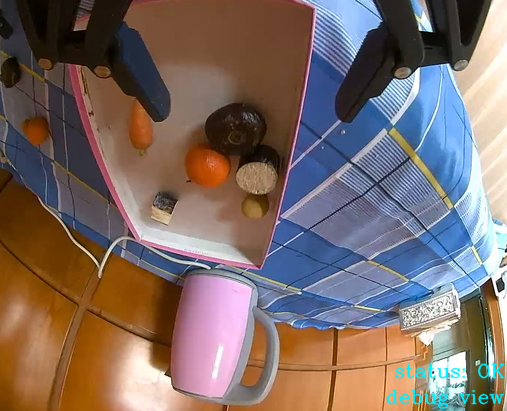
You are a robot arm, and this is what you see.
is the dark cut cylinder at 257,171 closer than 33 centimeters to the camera yes
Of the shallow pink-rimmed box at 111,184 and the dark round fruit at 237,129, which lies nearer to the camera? the dark round fruit
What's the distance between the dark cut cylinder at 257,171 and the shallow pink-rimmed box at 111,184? 16.8 centimeters
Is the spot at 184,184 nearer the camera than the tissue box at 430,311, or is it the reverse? the spot at 184,184
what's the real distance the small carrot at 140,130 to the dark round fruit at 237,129 8.9 centimeters
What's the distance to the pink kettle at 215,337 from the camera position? 32.0 centimeters
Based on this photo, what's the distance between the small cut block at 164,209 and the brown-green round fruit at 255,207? 10.0 centimeters
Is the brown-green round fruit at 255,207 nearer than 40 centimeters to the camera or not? yes
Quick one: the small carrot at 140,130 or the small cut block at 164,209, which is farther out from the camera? the small cut block
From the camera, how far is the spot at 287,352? 57.5 centimeters
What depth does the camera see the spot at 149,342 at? 41.1 centimeters
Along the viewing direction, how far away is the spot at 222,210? 26.2 centimeters
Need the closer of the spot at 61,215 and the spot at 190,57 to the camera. the spot at 190,57
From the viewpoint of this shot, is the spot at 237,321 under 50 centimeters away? yes
